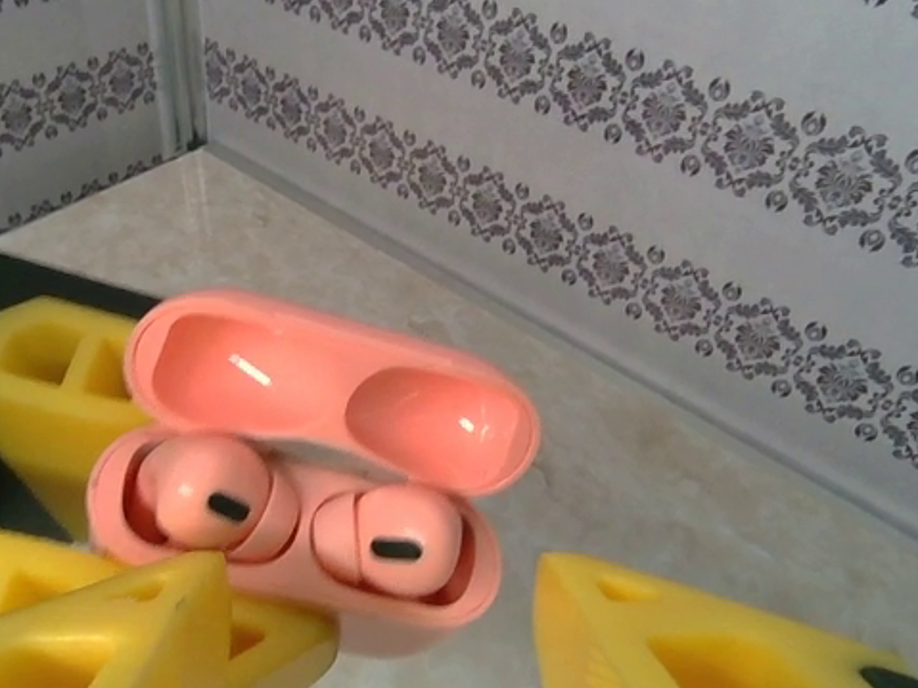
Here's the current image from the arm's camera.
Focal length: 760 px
Query: Along whichever side is longest, how long is the lid at [330, 384]? A rough figure will do.
Result: 0.06 meters.
Query: What is the depth value of the open case at [407, 606]? A rough figure will do.
Result: 0.10 meters.
